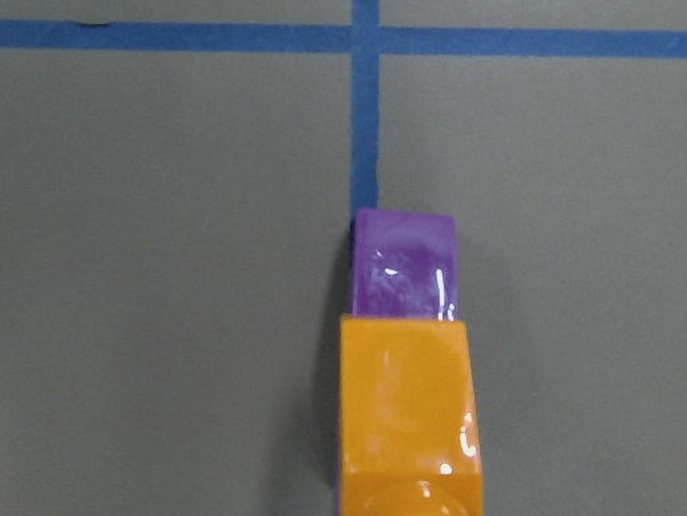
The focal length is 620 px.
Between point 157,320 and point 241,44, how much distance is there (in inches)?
3.91

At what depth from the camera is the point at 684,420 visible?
0.213 m

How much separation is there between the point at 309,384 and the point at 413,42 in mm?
124

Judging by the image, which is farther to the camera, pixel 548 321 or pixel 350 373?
pixel 548 321

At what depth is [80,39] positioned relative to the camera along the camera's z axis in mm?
212

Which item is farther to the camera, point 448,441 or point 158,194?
point 158,194

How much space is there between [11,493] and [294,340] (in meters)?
0.106

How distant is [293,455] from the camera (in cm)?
21.0

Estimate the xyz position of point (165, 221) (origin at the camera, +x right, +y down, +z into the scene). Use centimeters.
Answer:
(-6.1, -1.3, 21.1)

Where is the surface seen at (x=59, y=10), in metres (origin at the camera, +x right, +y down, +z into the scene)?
(-0.099, -0.086, 0.212)

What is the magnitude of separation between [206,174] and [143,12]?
61 mm

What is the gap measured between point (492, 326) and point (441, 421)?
0.075 metres

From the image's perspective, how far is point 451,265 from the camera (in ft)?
0.598

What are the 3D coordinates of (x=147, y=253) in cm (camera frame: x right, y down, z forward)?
(-6.7, -0.2, 21.1)

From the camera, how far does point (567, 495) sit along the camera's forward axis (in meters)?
0.212

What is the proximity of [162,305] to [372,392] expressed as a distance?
9.4 centimetres

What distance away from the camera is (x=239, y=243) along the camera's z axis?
21.1cm

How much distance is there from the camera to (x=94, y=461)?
0.209 metres

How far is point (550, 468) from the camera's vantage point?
212 mm

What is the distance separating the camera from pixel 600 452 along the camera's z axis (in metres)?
0.212
